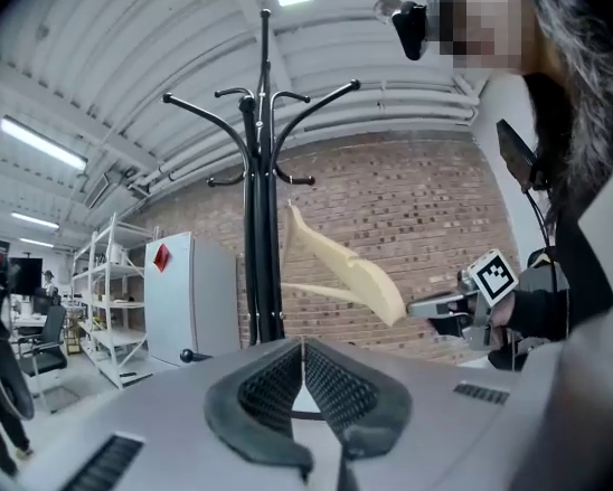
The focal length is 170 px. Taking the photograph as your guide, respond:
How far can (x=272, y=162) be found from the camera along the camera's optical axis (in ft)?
0.946

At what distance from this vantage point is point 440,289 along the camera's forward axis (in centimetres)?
110.9

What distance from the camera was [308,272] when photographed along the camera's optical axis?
4.429 ft

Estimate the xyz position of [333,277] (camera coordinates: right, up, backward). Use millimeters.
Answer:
(216, -254, -1298)

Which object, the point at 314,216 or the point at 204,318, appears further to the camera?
the point at 314,216

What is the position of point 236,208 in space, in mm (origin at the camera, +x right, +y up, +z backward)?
(-722, 392, -1666)

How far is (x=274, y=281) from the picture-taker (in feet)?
0.885

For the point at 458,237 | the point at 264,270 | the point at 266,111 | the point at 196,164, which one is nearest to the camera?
the point at 264,270

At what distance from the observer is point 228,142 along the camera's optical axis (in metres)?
1.527

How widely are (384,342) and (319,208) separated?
4.009ft

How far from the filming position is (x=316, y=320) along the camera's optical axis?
124.2 cm

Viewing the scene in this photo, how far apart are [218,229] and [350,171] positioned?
1436 millimetres

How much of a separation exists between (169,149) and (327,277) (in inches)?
98.92

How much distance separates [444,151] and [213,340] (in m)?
2.688

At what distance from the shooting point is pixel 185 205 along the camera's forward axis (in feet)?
6.167

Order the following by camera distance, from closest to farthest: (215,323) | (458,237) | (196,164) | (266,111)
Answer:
(266,111) < (215,323) < (458,237) < (196,164)

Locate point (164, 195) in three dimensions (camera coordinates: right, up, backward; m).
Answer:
(-2.121, 0.803, -2.065)

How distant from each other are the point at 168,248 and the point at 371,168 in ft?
5.870

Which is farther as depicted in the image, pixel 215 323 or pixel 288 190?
pixel 288 190

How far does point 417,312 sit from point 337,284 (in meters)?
1.034

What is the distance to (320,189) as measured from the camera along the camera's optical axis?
1519 millimetres

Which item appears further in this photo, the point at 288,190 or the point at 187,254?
the point at 288,190

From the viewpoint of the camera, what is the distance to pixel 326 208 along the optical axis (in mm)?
1460
